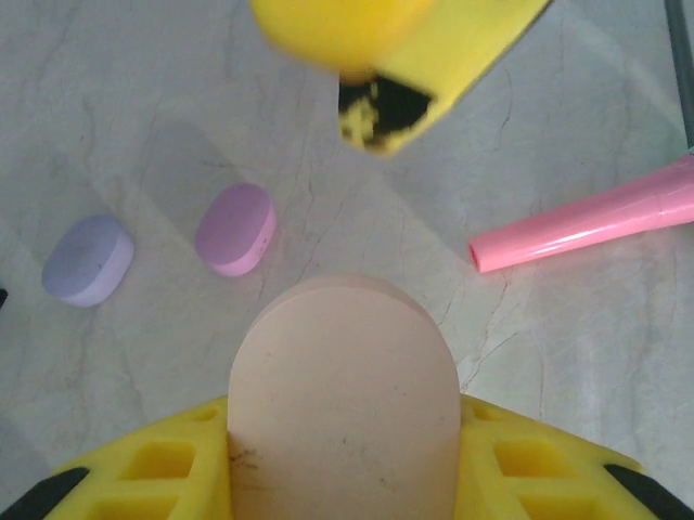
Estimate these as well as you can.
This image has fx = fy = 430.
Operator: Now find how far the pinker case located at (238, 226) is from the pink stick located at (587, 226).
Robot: about 20 cm
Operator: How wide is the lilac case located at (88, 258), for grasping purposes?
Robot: about 5 cm
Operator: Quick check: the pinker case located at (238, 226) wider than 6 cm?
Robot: nope
